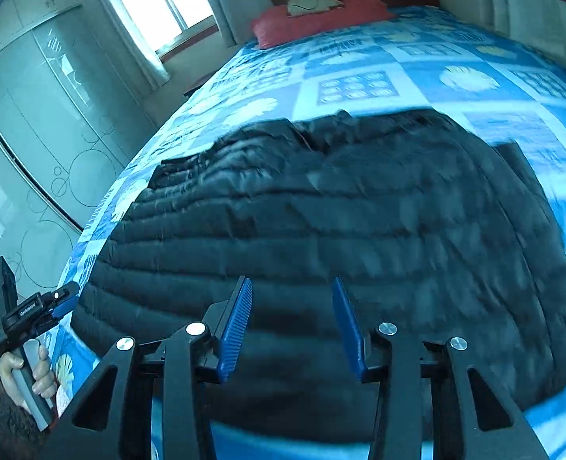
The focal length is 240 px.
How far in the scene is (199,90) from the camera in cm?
94.8

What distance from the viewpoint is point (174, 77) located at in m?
1.766

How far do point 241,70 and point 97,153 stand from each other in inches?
64.49

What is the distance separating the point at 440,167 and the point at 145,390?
26.5cm

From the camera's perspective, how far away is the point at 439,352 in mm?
61

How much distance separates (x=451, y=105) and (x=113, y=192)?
812 millimetres

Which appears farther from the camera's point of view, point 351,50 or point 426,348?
point 351,50

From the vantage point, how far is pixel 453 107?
0.923 ft

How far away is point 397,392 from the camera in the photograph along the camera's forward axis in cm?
4.6

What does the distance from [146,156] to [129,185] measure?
144 mm

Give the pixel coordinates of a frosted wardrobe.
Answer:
(36, 145)

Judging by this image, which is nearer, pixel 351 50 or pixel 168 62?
pixel 351 50

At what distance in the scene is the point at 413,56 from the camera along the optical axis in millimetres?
433

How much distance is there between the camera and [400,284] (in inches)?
6.17

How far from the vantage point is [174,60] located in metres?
1.634

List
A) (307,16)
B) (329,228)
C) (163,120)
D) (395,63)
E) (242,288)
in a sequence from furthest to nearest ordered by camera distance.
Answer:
(163,120)
(307,16)
(395,63)
(329,228)
(242,288)

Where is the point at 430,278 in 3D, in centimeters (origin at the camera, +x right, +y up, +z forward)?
(10.7, -3.6, 15.0)

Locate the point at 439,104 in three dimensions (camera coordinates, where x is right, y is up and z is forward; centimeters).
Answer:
(25.5, 20.6, 29.8)
